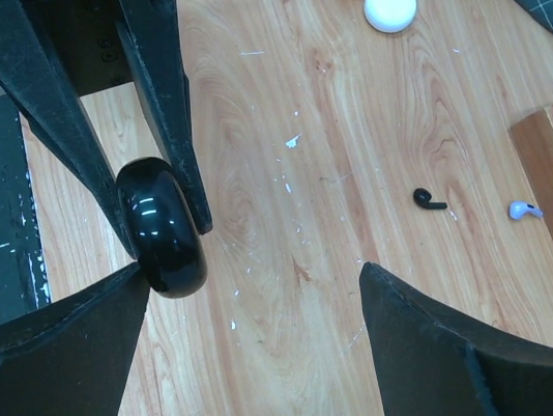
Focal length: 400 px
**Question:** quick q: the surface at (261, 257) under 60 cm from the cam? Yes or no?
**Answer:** yes

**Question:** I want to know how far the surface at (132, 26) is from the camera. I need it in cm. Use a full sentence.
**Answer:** From the look of it, the surface at (132, 26) is 12.2 cm from the camera.

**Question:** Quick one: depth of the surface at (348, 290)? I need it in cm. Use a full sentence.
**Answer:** From the look of it, the surface at (348, 290) is 34.2 cm from the camera.

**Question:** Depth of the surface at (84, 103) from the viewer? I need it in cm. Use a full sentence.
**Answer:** The camera's distance to the surface at (84, 103) comes out to 35.3 cm.

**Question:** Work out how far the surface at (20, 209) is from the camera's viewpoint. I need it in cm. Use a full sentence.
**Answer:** The surface at (20, 209) lies at roughly 32.8 cm from the camera.

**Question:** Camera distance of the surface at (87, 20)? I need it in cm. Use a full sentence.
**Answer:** Along the camera's viewing axis, the surface at (87, 20) is 14.3 cm out.

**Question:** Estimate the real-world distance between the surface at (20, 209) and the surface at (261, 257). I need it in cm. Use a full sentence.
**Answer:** The surface at (20, 209) and the surface at (261, 257) are 20.4 cm apart.

